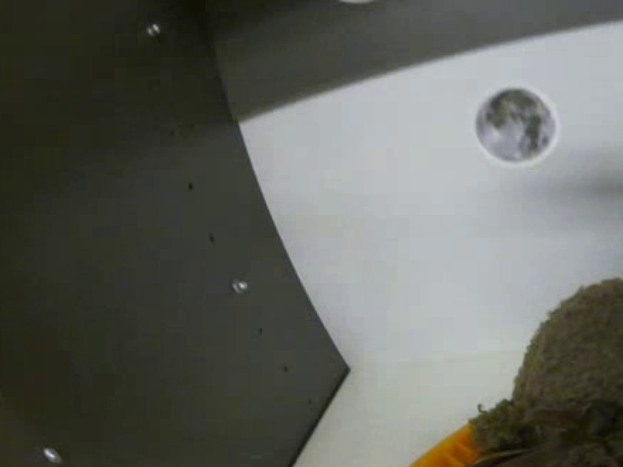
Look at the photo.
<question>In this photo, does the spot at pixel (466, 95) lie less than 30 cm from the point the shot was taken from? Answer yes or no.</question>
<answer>Yes</answer>
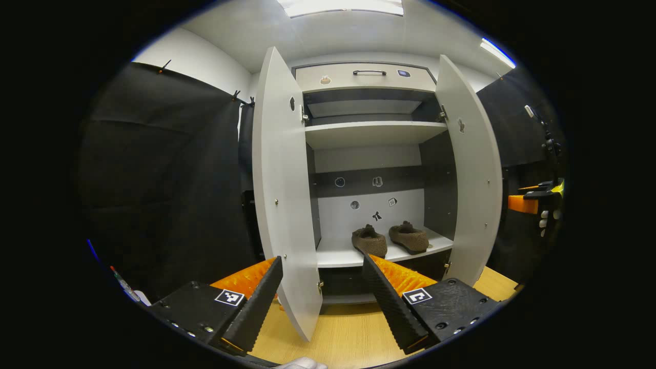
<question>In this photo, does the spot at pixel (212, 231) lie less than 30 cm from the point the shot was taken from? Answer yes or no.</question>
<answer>No</answer>
